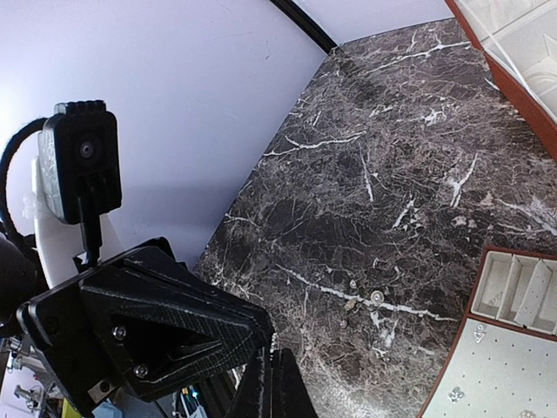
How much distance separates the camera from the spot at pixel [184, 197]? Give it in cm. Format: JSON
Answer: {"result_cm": 67}
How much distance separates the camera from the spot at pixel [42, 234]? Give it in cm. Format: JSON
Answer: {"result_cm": 12}
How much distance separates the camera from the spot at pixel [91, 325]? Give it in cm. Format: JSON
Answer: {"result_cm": 11}
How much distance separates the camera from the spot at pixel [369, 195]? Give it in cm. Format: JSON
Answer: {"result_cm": 37}
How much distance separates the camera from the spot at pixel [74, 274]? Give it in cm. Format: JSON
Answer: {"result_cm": 13}
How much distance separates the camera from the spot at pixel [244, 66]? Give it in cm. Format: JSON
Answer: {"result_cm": 66}
